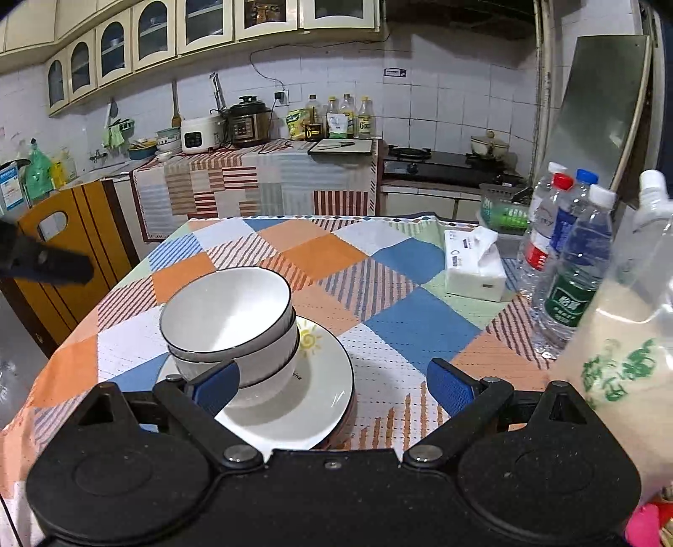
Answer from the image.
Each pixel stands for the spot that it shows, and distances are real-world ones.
Question: distance from pixel (564, 399) to pixel (560, 96)?
Answer: approx. 1350 mm

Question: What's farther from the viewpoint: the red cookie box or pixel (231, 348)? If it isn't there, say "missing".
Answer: missing

Question: How far would I have to move to get from pixel (161, 341) to pixel (253, 307) in a straight line?
Answer: approx. 215 mm

Question: Locate a tissue box and estimate the distance from the camera (millimeters). If it isn't there, say "missing".
Answer: (473, 263), 435 mm

